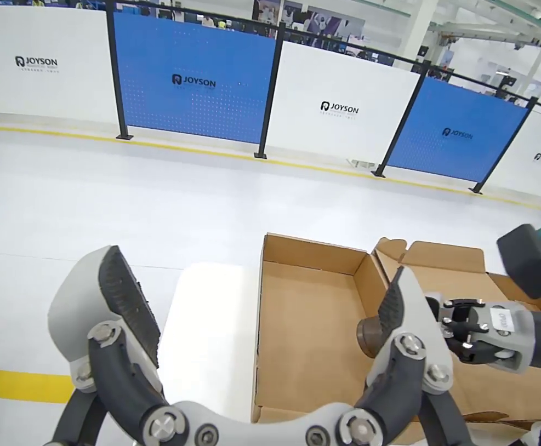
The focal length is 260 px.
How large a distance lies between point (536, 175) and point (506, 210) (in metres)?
0.70

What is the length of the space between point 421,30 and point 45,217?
335.7 centimetres

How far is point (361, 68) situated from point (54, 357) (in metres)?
3.00

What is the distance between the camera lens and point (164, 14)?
2.35 meters

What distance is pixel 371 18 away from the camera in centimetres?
833.8

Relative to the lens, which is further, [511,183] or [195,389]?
[511,183]

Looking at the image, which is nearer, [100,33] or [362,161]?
[100,33]

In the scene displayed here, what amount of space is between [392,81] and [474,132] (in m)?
1.13

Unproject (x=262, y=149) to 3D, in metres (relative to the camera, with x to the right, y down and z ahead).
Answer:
(-0.087, -0.761, 2.818)

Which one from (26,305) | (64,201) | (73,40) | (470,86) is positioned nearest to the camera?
(26,305)

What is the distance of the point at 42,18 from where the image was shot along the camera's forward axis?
78.90 inches

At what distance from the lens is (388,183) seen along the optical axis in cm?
299.7

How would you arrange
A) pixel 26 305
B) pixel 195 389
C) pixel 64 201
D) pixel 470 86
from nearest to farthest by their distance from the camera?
1. pixel 195 389
2. pixel 26 305
3. pixel 64 201
4. pixel 470 86

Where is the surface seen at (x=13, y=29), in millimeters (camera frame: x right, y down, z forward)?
(-2090, -1602, 1999)

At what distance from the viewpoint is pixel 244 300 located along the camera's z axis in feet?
1.43

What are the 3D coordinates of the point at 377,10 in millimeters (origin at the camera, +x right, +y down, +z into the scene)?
(3175, -6332, 8217)

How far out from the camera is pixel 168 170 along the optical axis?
2184 mm

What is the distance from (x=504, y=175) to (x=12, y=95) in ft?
17.38

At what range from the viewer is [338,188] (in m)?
2.58

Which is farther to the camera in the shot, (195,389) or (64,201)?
(64,201)

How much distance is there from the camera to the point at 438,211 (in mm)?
2641

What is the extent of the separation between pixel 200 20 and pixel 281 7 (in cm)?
716.8

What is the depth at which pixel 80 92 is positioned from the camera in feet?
7.66
